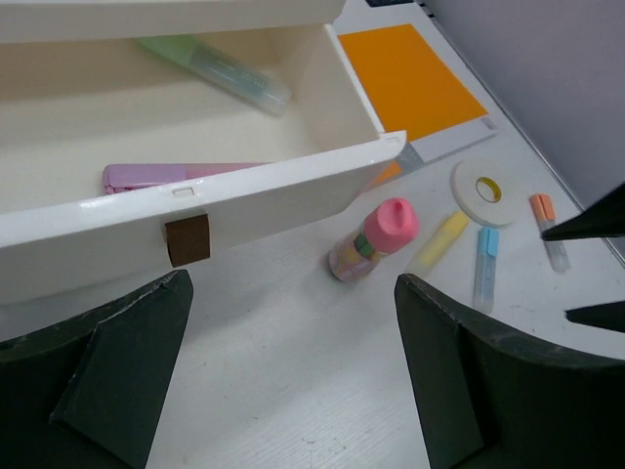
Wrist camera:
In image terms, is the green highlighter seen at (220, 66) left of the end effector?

yes

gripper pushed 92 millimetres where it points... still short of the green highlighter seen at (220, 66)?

yes

